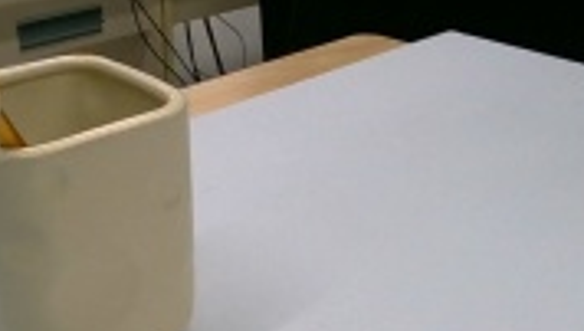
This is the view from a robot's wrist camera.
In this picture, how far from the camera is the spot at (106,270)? 25.0 centimeters
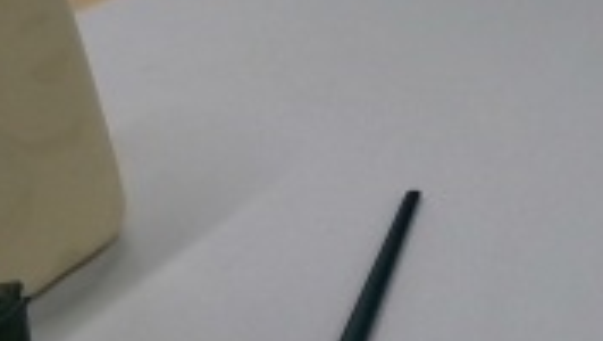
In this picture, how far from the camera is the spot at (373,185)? 27.9 centimeters
